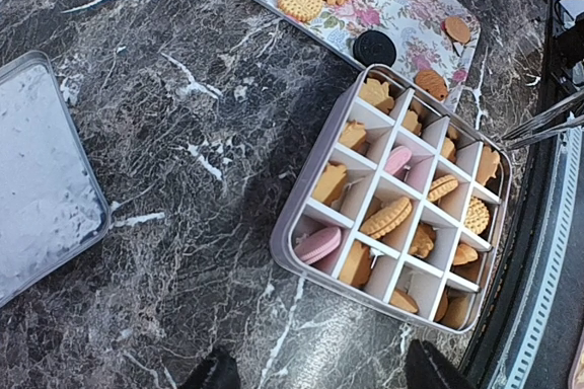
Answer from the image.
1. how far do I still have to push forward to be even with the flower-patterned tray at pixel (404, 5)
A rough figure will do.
Roughly 38 cm.
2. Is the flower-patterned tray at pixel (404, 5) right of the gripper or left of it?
Looks like right.
